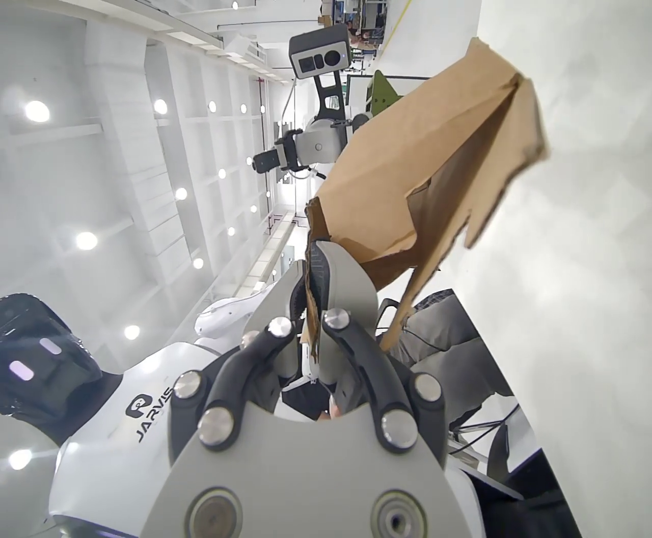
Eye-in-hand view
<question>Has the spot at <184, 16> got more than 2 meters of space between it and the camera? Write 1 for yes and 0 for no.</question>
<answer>1</answer>
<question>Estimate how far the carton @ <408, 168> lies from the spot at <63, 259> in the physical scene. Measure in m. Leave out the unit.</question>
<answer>4.42</answer>
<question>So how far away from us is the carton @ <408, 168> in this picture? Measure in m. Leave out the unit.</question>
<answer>0.11</answer>
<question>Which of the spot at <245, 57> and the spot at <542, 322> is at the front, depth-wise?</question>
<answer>spot at <542, 322></answer>
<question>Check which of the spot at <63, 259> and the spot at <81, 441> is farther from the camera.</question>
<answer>spot at <63, 259></answer>
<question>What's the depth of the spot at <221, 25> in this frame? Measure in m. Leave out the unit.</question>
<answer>4.28</answer>
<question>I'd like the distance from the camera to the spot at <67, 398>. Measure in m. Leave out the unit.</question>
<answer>0.36</answer>
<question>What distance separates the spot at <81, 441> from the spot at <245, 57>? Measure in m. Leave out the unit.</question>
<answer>6.20</answer>
